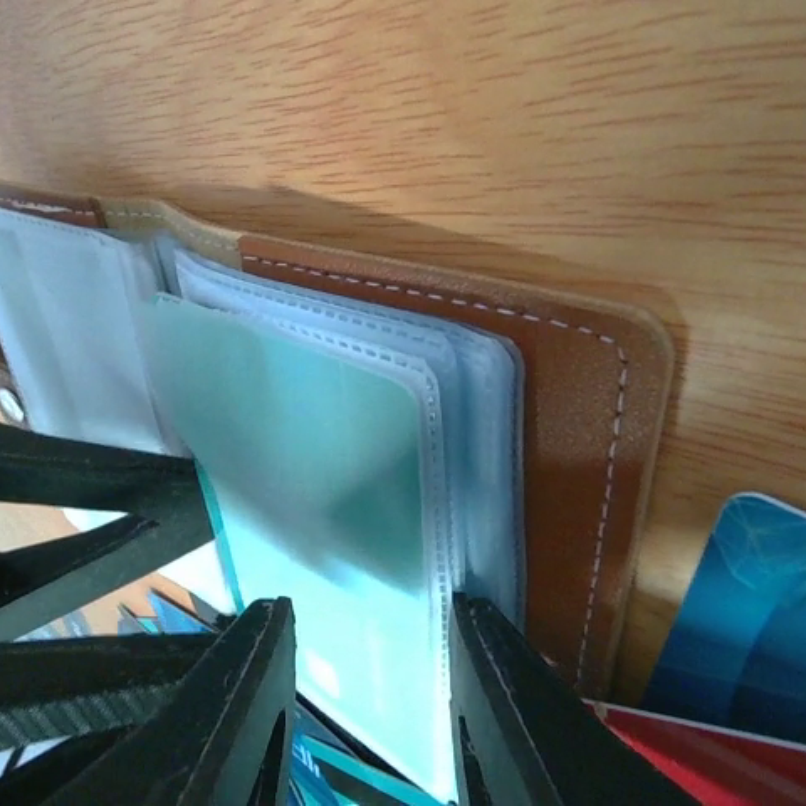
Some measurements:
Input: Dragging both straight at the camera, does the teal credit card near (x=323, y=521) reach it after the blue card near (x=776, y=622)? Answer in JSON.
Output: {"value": "yes"}
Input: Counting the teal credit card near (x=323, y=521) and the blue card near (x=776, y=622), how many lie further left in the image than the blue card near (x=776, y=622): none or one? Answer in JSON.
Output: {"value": "one"}
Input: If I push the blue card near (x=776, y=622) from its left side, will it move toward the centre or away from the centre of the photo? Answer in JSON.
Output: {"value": "away from the centre"}
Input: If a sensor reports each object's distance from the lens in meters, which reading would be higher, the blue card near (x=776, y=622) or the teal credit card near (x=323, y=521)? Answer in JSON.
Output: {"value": "the teal credit card"}
